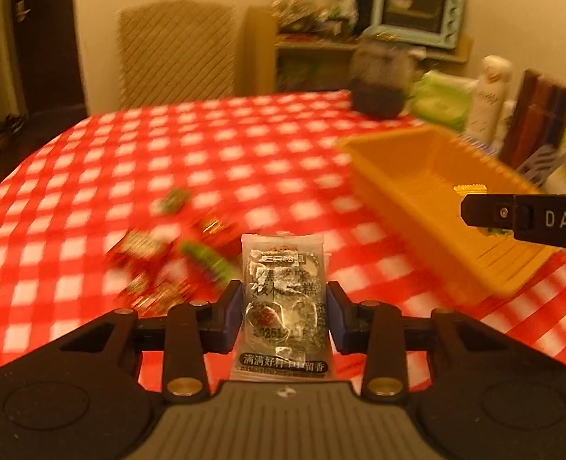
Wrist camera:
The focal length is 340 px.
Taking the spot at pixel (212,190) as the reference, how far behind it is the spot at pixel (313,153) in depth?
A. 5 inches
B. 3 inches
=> B. 3 inches
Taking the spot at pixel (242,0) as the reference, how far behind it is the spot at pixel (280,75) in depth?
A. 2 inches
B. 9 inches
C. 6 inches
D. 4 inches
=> B. 9 inches
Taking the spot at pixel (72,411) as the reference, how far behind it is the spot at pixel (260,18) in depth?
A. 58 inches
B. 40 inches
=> B. 40 inches
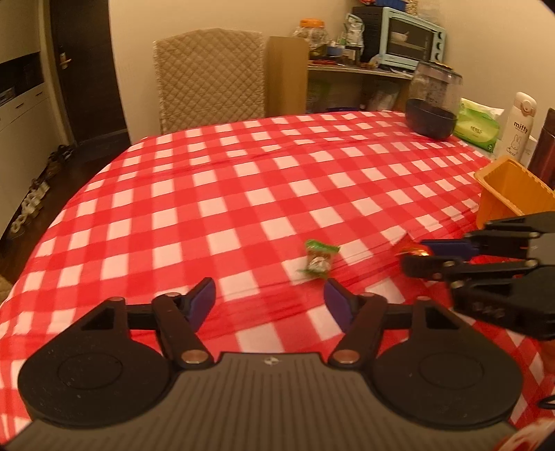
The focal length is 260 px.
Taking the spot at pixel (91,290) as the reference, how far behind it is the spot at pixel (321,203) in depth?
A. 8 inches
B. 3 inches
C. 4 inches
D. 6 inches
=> C. 4 inches
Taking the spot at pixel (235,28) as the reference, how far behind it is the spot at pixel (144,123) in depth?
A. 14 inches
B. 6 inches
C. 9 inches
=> B. 6 inches
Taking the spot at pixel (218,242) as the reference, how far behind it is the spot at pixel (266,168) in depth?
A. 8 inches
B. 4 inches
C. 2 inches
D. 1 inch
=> B. 4 inches
